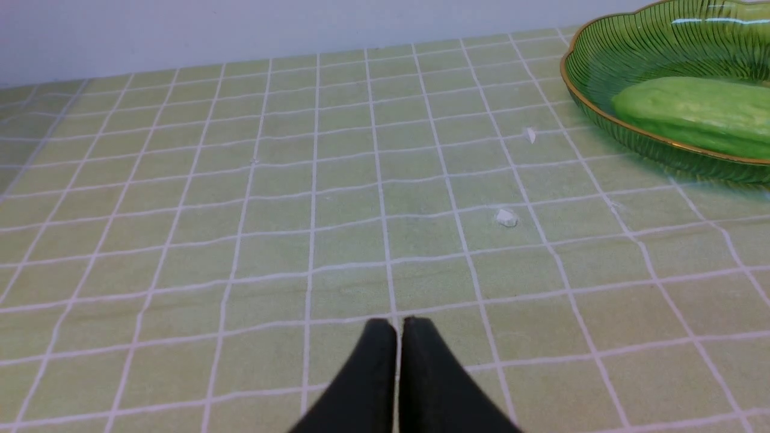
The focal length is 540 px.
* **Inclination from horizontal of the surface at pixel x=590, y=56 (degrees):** 51
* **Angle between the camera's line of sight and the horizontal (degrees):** 40
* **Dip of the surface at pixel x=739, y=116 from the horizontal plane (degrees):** 31
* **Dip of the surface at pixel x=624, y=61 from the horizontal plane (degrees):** 36
